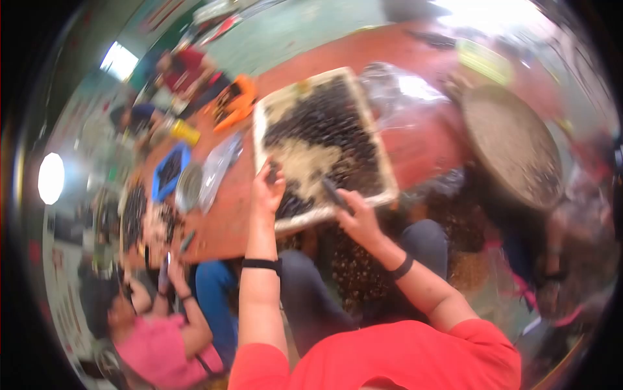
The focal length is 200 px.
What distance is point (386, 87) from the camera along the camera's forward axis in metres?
0.600

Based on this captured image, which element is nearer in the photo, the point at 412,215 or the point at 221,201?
the point at 221,201

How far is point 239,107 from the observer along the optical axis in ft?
2.732

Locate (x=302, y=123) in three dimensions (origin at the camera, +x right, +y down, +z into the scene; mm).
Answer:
(-84, -273, 699)

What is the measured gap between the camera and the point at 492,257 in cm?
51.0

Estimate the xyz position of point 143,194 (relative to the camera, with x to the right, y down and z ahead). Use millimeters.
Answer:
(-1309, -19, 990)

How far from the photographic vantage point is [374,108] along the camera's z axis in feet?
2.023

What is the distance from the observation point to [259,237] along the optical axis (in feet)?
1.384

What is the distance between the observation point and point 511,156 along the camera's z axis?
441 mm

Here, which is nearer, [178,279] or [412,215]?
[178,279]

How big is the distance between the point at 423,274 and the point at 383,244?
10.8 centimetres

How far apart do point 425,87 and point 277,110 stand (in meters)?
0.584

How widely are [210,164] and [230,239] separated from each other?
1.033 ft

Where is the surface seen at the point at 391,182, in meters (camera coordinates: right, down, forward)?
(0.196, -0.042, 0.567)

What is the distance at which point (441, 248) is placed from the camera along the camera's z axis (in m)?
0.405

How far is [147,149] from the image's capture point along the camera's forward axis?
1.157 metres

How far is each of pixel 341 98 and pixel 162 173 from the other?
3.631ft

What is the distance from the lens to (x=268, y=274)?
0.381 metres

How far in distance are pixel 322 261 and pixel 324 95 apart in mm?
800

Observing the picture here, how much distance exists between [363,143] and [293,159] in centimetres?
25.2
